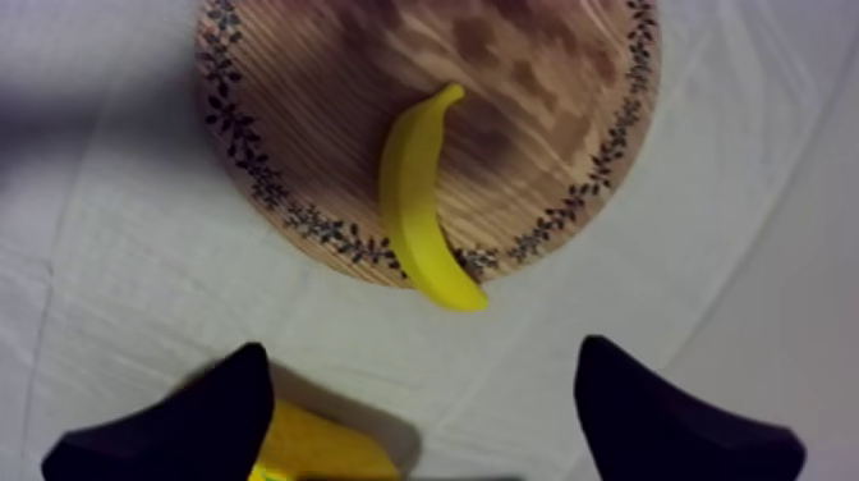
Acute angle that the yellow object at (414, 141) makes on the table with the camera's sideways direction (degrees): 86 deg
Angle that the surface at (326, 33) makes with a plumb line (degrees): 86 deg
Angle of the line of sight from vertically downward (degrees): 29 deg
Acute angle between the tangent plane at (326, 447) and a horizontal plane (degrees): 73 deg
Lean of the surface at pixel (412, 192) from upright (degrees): 73 deg
